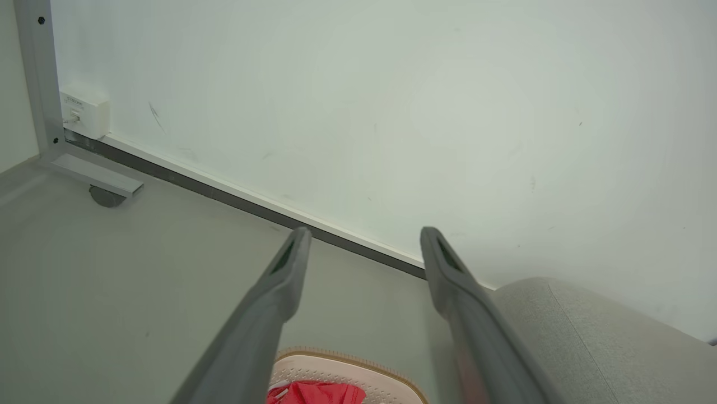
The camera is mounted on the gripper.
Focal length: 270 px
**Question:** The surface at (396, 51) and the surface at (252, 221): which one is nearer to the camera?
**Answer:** The surface at (396, 51).

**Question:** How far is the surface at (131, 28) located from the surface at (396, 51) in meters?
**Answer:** ~0.531 m.

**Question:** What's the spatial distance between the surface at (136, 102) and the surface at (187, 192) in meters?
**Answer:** ~0.233 m.

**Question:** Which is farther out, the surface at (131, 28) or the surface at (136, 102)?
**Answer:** The surface at (136, 102).

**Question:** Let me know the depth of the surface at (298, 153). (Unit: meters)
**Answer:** ~0.668 m.

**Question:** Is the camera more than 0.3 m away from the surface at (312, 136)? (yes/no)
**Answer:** Yes.

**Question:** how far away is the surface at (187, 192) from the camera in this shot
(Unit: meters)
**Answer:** ~0.721 m.

